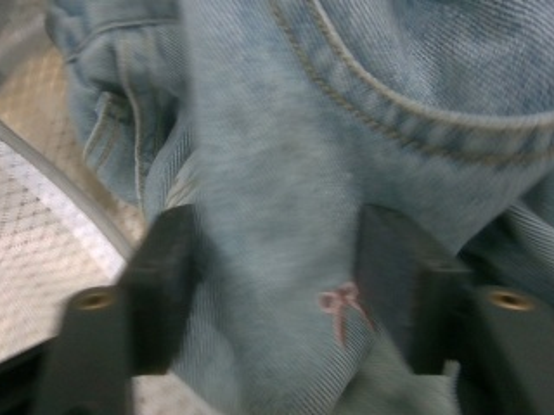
The point at 399,173 lies at roughly 3.4 in from the camera.
The distance from the camera to the point at 312,312 is 3.6 in.
The z-distance from the camera to the point at 392,92 is 3.1 in.
Judging by eye, the point at 277,242 is 3.5 in from the camera.
The camera is separated from the point at 274,18 by 3.2 in.
